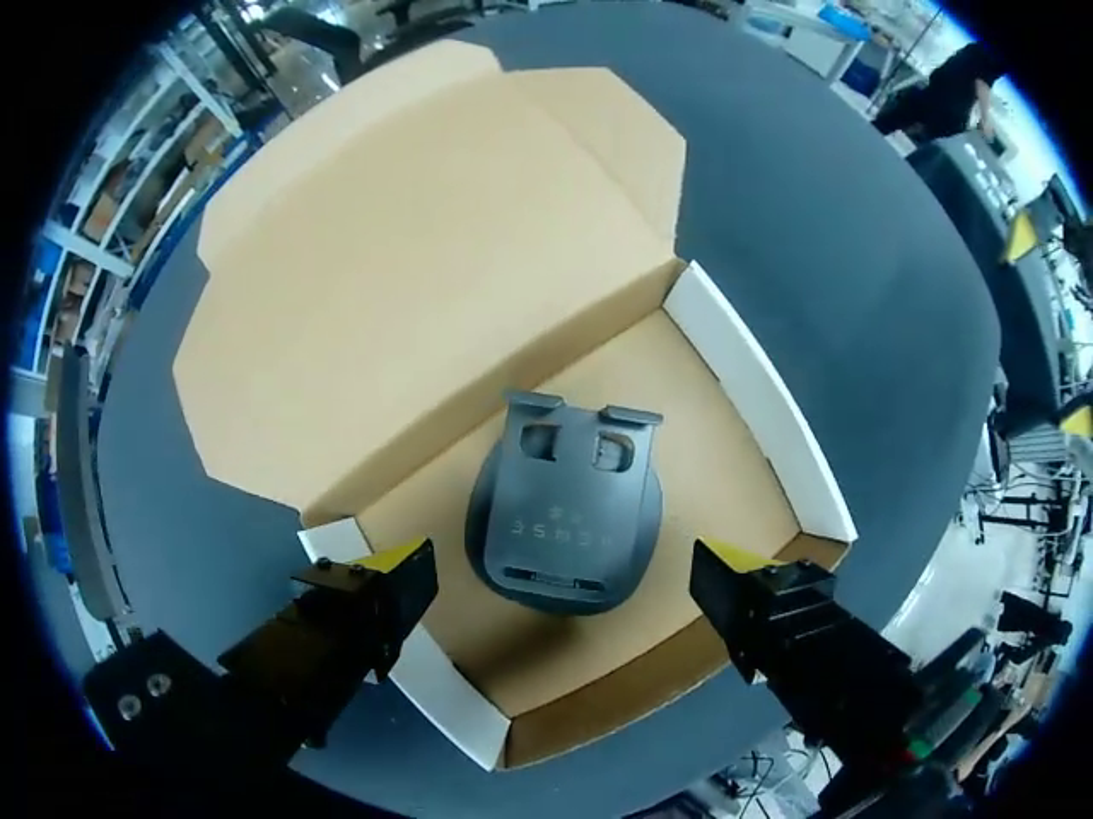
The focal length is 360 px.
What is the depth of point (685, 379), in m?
0.166
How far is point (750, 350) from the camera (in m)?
0.135
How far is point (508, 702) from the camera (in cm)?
15.0
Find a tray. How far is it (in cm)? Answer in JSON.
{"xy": [764, 429], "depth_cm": 15.3}
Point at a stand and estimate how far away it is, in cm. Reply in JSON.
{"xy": [564, 521], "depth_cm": 14.5}
